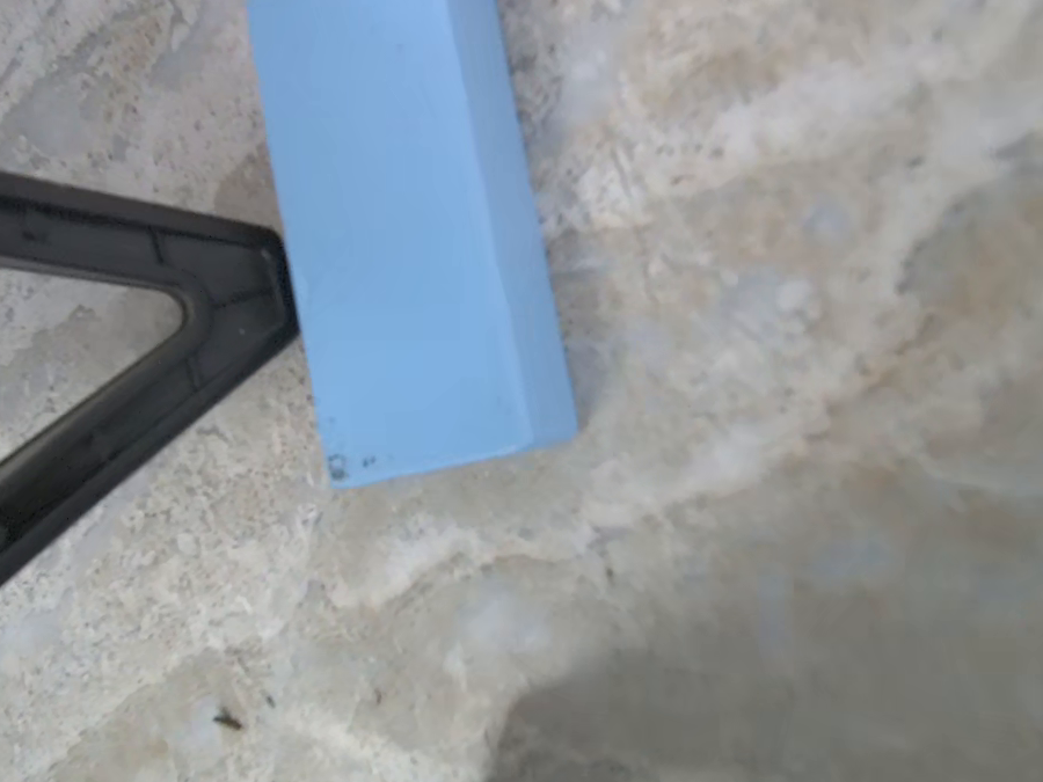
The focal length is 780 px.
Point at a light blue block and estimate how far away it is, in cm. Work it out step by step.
Position in the image: (377, 41)
Opposite edges: (280, 204), (524, 156)
Size in pixels = sqrt((524 - 280)**2 + (204 - 156)**2) = 249 px
Actual size ~ 3.1 cm
Depth = focal length * actual size / size in pixels = 780 * 3.1 / 249 = 9.7 cm
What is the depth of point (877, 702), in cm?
8.0
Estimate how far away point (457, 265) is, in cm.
8.6
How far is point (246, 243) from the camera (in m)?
0.106
